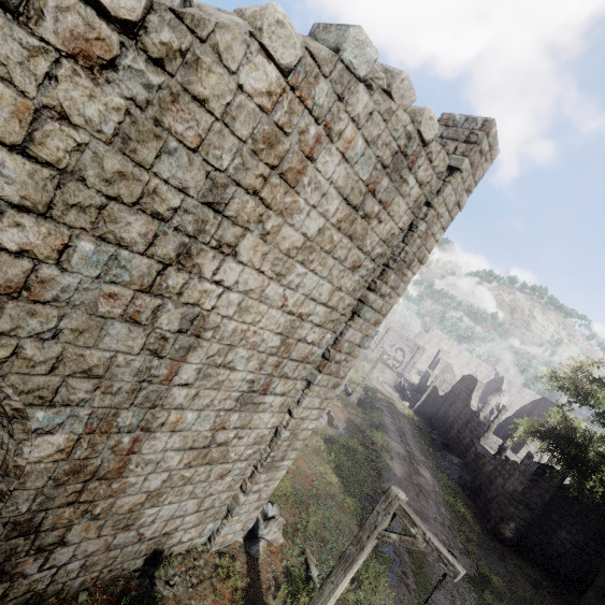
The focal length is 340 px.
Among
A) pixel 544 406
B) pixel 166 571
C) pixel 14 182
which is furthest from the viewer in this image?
pixel 544 406

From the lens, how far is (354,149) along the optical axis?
19.0ft

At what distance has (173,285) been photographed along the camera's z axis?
478cm

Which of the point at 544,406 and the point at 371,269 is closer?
the point at 371,269

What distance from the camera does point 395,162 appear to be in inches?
264

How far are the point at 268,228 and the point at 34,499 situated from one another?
5305 millimetres

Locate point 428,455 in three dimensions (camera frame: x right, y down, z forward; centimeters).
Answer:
(925, 1125, 2628)

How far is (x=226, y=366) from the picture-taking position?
6.38 metres

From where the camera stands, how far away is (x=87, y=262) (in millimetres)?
3842

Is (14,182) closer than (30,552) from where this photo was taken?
Yes

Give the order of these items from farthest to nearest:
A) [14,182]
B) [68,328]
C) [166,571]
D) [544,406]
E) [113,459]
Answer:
[544,406]
[166,571]
[113,459]
[68,328]
[14,182]

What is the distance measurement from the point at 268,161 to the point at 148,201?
5.79ft

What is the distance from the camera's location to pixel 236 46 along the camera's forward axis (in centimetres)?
375

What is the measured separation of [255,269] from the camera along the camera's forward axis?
18.6 ft

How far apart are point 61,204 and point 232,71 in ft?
7.86

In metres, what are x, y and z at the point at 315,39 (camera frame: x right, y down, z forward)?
(0.18, -3.90, 4.98)

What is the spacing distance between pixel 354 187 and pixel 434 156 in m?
2.45

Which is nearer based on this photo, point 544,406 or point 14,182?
point 14,182

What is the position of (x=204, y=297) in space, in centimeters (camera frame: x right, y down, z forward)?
(-153, -9, 527)

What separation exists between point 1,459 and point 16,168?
3.99m

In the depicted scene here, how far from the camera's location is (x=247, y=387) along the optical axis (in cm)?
714

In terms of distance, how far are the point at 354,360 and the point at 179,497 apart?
16.9ft

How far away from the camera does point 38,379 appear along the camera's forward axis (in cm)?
414
